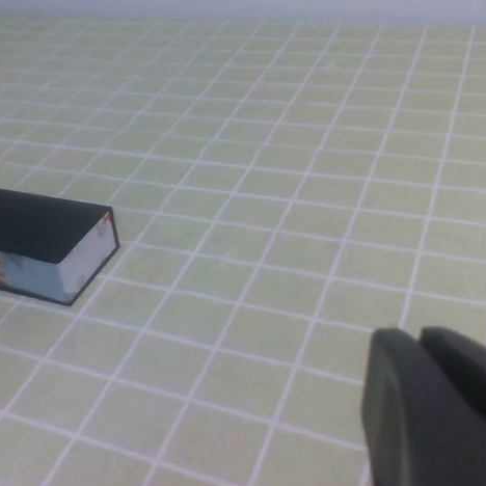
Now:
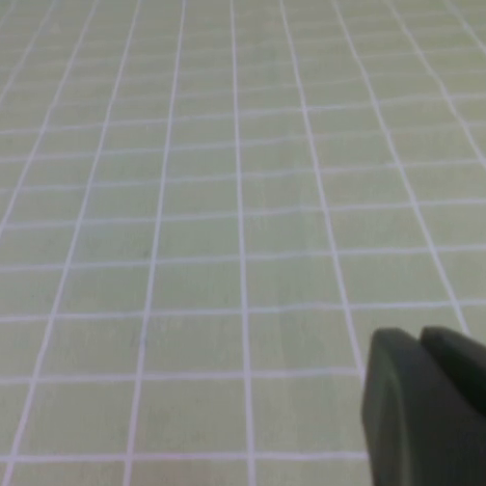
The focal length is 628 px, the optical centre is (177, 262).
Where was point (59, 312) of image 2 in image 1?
[303, 363]
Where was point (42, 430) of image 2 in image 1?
[276, 473]
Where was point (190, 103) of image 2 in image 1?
[461, 171]
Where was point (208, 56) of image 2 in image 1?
out of view
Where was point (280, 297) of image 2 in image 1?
out of view
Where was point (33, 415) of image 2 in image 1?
[270, 456]
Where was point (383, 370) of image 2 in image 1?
on the gripper
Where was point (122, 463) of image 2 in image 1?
out of view
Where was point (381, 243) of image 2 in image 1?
out of view
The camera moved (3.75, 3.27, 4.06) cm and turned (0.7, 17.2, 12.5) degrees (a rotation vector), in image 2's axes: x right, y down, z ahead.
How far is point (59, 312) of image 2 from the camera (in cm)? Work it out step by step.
Same point in image 1: (303, 363)
Lens distortion: small
Without the rotation = (303, 363) rotated by (-0.7, -17.2, -12.5) degrees = (134, 360)
Shift in x = 134 - 59 = 75 px
Pixels from centre = 134 - 177 = -43 px
Depth = (focal length * move right - pixels from centre * move ahead) / shift = (628 * 3.75 - (-43) * 4.06) / 75 = (2355 - (-174.58)) / 75 = 2529.58 / 75 = 33.7 cm
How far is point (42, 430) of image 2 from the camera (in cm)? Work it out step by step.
Same point in image 1: (276, 473)
Lens distortion: small
Without the rotation = (276, 473) rotated by (-0.7, -17.2, -12.5) degrees = (132, 473)
Shift in x = 132 - 42 = 90 px
Pixels from centre = 132 - 177 = -45 px
Depth = (focal length * move right - pixels from centre * move ahead) / shift = (628 * 3.75 - (-45) * 4.06) / 90 = (2355 - (-182.7)) / 90 = 2537.7 / 90 = 28.2 cm
